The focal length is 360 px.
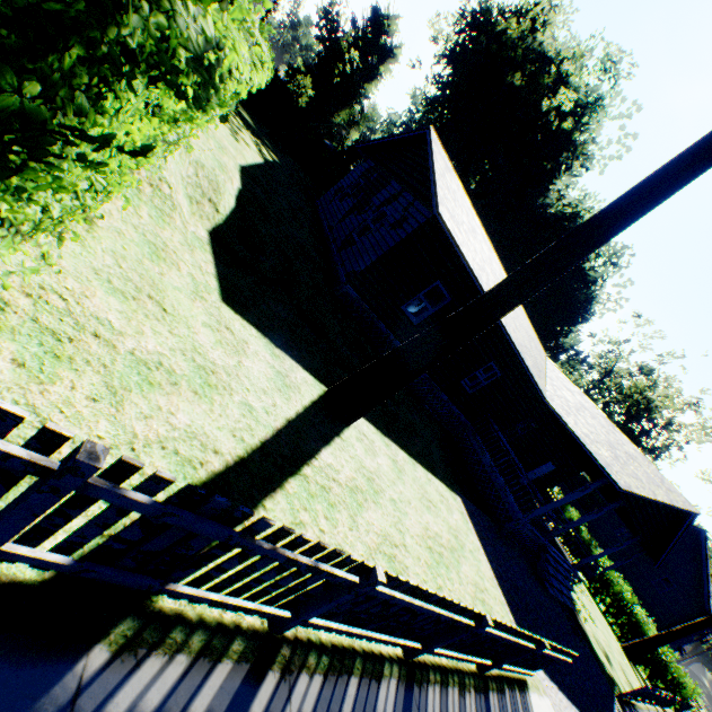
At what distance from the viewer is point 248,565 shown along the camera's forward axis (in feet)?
9.01

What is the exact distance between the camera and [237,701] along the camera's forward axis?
9.06 ft

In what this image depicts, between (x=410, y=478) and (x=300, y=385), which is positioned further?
(x=410, y=478)

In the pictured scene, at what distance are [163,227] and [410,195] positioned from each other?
921cm

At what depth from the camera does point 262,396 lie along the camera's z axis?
573 cm

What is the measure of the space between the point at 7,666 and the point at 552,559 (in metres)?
19.1

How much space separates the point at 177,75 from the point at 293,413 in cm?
493

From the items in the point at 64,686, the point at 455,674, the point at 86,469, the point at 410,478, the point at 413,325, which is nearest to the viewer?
the point at 86,469

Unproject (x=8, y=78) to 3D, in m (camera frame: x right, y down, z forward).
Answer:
(-1.08, -0.86, 1.11)

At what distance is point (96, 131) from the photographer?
266cm

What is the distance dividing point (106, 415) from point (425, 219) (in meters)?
10.2

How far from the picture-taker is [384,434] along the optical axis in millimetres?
9537

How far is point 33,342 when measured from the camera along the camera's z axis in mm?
3173

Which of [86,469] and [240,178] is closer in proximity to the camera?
[86,469]

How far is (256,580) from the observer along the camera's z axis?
2896 millimetres

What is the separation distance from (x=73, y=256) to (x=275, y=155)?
53.5 feet

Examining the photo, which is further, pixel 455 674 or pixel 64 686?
pixel 455 674

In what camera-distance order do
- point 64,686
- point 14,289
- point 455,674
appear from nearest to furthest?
point 64,686
point 14,289
point 455,674

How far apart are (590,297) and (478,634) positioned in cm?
5384

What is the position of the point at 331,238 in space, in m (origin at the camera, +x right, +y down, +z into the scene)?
(-1.05, -4.93, 15.18)

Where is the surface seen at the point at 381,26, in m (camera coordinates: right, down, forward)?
(4.17, -53.18, 58.28)

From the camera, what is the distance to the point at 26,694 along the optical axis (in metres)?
1.92

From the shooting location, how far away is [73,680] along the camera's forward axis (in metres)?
2.10
